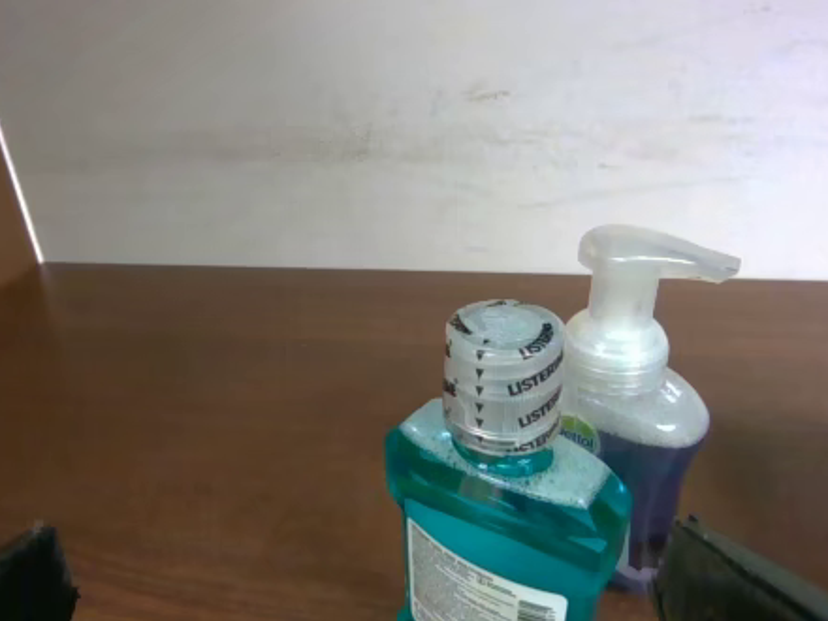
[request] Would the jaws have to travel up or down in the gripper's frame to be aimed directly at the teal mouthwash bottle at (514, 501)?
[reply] down
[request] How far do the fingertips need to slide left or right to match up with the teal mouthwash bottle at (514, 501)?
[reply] 4.1 cm to the right
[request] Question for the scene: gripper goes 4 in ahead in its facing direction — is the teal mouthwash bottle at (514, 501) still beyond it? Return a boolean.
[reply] false
